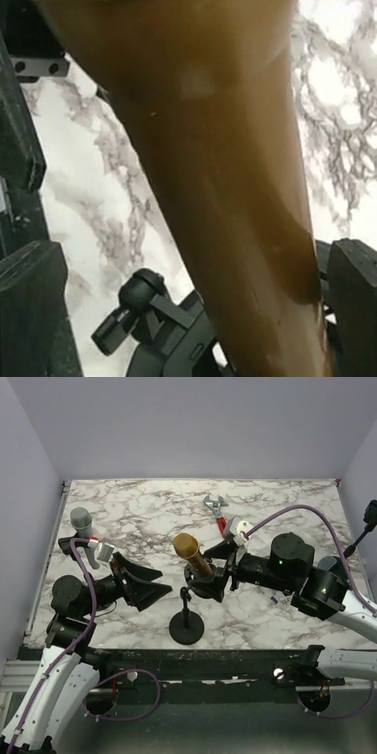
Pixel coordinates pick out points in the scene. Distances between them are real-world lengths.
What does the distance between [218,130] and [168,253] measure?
442 millimetres

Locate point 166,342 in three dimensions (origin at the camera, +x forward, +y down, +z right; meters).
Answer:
(0.189, 0.053, -0.007)

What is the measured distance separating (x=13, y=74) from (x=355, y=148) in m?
0.46

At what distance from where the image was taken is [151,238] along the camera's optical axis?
537 millimetres

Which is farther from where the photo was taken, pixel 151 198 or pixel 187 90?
pixel 151 198

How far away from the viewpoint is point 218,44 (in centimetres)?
7.8

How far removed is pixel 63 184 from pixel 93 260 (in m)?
0.10

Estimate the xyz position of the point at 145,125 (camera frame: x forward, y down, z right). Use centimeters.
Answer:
(9.4, -1.1, -0.7)

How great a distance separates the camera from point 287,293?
129 millimetres

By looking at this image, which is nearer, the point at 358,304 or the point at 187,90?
the point at 187,90

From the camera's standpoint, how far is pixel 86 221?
1.811 feet

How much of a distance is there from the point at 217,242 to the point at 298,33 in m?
0.62

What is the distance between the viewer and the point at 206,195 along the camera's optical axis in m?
0.10

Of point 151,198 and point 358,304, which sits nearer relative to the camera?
point 358,304

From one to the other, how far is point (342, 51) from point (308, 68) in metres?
0.05

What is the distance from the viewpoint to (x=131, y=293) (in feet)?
0.70

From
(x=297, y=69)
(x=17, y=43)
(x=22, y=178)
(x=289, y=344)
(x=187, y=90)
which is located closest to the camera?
(x=187, y=90)

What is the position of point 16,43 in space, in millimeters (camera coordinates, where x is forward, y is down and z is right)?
(264, -70, -83)

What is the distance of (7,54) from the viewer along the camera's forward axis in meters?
0.19

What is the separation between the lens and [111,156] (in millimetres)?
594

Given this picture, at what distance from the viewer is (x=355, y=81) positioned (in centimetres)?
63.1

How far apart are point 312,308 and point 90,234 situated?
42.3 cm

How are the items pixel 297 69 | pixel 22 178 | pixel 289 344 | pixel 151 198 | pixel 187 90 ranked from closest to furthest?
1. pixel 187 90
2. pixel 289 344
3. pixel 22 178
4. pixel 151 198
5. pixel 297 69
